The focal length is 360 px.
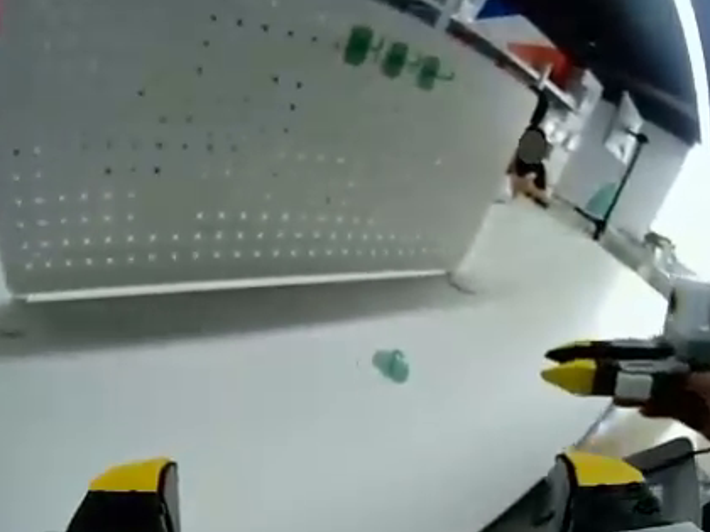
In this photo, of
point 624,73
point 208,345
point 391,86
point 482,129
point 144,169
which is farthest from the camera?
point 624,73

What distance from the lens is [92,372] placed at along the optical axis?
0.267 meters

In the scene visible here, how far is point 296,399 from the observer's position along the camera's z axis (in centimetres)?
33.1

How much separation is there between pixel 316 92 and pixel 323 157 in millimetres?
80

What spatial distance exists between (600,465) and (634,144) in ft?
8.138

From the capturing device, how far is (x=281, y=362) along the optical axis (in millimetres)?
367

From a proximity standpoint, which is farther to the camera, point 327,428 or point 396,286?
point 396,286

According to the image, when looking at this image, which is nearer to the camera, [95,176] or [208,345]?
[95,176]

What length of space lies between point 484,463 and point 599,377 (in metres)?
0.158

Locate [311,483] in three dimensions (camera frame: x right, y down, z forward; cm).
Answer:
(-3.7, 17.9, 25.7)

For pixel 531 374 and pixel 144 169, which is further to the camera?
pixel 531 374

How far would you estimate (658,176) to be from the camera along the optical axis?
11.863 ft

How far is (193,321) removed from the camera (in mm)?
372

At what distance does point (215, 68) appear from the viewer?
0.923 ft

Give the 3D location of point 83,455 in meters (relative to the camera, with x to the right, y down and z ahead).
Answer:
(-0.224, 0.147, 0.199)

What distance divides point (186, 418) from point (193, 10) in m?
0.363

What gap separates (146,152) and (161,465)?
0.994ft

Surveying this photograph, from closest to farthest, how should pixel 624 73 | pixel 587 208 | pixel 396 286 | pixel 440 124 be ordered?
pixel 440 124, pixel 396 286, pixel 587 208, pixel 624 73

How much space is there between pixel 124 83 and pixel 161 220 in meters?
0.153

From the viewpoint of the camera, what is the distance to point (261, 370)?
0.347 meters

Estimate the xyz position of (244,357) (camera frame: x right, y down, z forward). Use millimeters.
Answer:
(-116, 94, 354)

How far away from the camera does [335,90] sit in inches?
14.00

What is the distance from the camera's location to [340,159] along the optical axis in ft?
1.355
